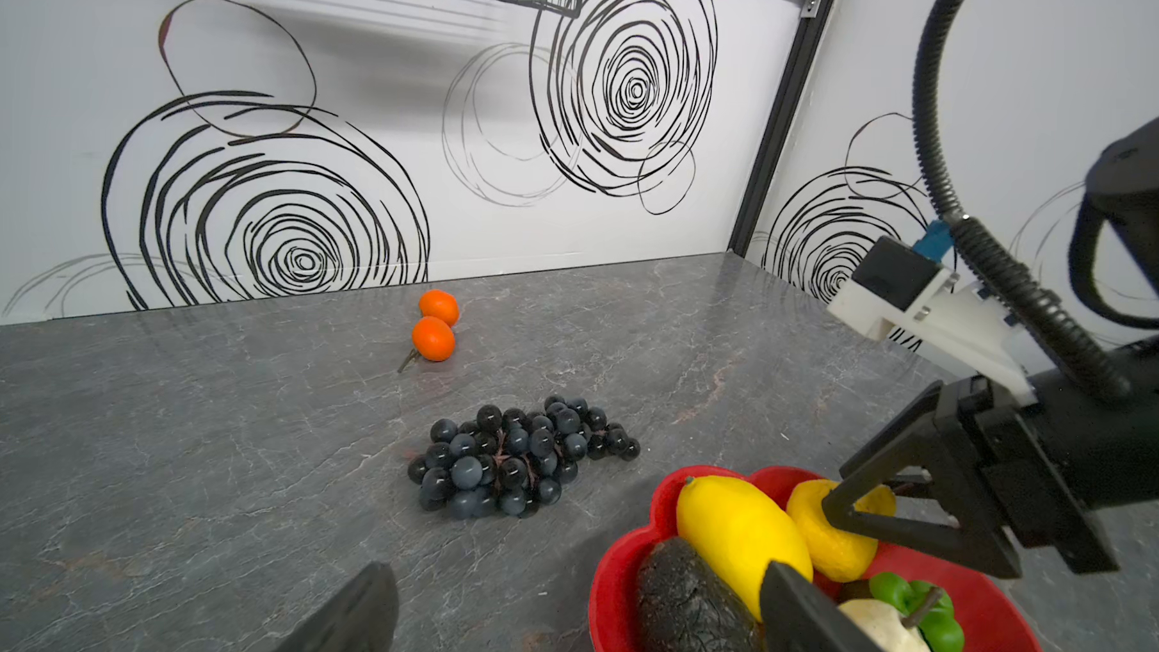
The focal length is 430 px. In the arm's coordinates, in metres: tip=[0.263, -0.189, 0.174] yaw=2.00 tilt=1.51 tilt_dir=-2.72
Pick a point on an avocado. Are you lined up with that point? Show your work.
Avocado: pixel (701, 645)
Spot straight below the gripper: below the image
Gap right in the image ≈ 0.074 m
Gap up in the image ≈ 0.046 m
Image right, in the arm's axes = (cos(yaw), sin(yaw)) = (cos(2.00), sin(2.00)) = (-0.416, 0.909)
Image up, in the arm's axes = (-sin(yaw), cos(yaw)) = (-0.909, -0.416)
Move = gap right × image right + gap up × image up = 0.074 × (-0.416, 0.909) + 0.046 × (-0.909, -0.416) = (-0.073, 0.048) m
Target = tip + move = (0.263, -0.189) + (-0.073, 0.048) = (0.190, -0.141) m
Distance to move = √((-0.073)² + 0.048²) = 0.087 m
Lined up (within 0.02 m)? 0.087 ≥ 0.02, so no
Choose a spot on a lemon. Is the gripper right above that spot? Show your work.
Lemon: pixel (735, 525)
Spot straight below the gripper: below the image
Gap right in the image ≈ 0.102 m
Gap up in the image ≈ 0.098 m
Image right, in the arm's axes = (cos(yaw), sin(yaw)) = (cos(2.00), sin(2.00)) = (-0.416, 0.909)
Image up, in the arm's axes = (-sin(yaw), cos(yaw)) = (-0.909, -0.416)
Move = gap right × image right + gap up × image up = 0.102 × (-0.416, 0.909) + 0.098 × (-0.909, -0.416) = (-0.132, 0.052) m
Target = tip + move = (0.263, -0.189) + (-0.132, 0.052) = (0.131, -0.137) m
Distance to move = √((-0.132)² + 0.052²) = 0.142 m
Lined up (within 0.02 m)? 0.142 ≥ 0.02, so no
